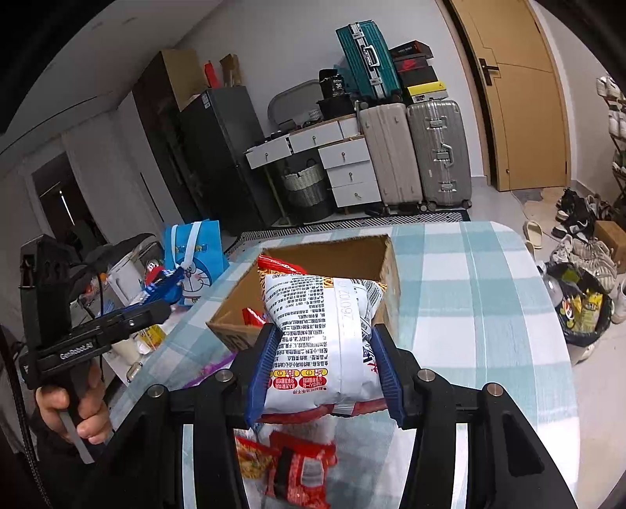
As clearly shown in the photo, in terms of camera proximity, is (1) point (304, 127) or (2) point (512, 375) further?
(1) point (304, 127)

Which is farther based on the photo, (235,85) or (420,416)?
(235,85)

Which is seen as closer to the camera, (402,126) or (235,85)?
(402,126)

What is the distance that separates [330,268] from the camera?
389 millimetres

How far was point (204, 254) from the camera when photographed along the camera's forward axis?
676mm

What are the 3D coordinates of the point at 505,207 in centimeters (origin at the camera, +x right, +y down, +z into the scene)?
(165.9, -57.4, 169.2)

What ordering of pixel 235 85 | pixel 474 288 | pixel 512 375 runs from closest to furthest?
pixel 512 375, pixel 474 288, pixel 235 85

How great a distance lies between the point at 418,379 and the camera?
0.07m

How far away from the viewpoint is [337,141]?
1899 millimetres

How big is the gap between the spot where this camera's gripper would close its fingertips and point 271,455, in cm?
15.9

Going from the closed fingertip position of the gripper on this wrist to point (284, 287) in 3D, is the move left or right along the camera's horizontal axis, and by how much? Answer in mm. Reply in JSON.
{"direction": "left", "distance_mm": 23}

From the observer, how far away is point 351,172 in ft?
6.64

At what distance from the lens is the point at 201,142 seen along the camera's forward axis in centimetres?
225.7

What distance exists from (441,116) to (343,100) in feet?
2.76

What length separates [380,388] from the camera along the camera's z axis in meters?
0.10

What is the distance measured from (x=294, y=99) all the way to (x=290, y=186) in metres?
1.06

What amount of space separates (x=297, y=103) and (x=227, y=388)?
111.99 inches

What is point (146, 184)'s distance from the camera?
2752 mm

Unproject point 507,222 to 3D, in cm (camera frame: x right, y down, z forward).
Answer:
(148.3, -38.9, 150.3)

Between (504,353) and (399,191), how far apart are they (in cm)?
195.0

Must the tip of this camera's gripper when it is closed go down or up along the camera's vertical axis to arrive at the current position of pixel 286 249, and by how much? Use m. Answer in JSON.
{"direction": "up", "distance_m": 0.072}

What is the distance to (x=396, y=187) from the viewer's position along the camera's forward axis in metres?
1.95

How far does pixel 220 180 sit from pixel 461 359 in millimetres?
2921

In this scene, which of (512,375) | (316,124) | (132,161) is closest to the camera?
(512,375)

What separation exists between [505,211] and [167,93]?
4.01 m

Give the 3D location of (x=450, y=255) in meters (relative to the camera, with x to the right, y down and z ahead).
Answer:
(0.252, -0.030, 0.433)

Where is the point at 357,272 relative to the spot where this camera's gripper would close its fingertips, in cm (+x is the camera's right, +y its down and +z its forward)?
(5.1, -3.3, 24.7)
